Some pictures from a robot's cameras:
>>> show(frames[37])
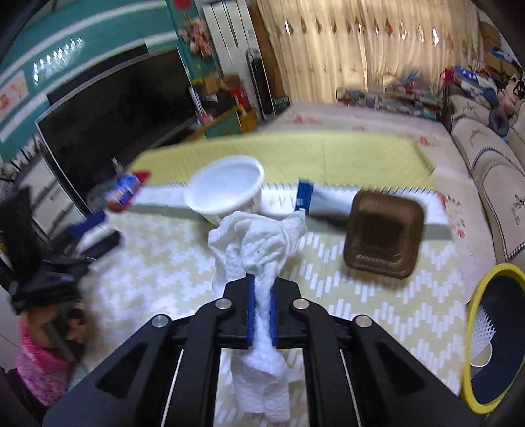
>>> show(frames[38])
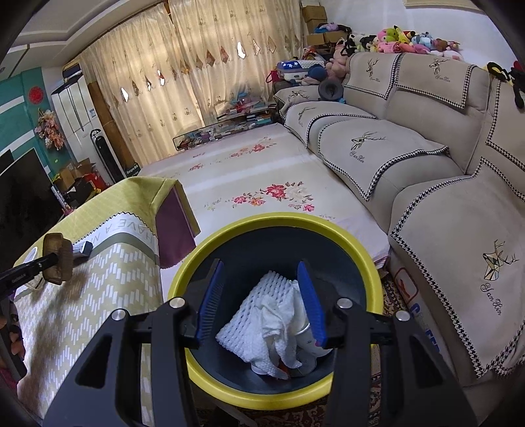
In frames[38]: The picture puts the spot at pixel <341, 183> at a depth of 107.7 centimeters.
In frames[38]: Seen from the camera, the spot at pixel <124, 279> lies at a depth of 19.0 centimeters.
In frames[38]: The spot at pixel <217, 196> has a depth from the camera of 126.4 centimeters.
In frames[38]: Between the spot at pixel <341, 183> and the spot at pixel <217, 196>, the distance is 76.3 centimeters.
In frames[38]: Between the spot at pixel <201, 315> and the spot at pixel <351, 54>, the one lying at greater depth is the spot at pixel <351, 54>.
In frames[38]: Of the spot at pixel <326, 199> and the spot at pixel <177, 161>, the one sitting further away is the spot at pixel <177, 161>.
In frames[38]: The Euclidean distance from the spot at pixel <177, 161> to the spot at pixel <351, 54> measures 217.7 centimeters.
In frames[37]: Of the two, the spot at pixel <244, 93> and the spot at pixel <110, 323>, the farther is the spot at pixel <244, 93>.
